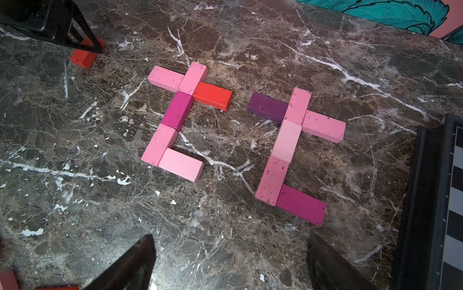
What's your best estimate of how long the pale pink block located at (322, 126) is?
Probably 6.1 centimeters.
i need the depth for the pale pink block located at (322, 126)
That's 25.0 centimeters.
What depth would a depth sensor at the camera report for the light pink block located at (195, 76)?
The light pink block located at (195, 76) sits about 28.4 centimeters away.
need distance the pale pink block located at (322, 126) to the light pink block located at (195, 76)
Somewhere around 22.2 centimeters.
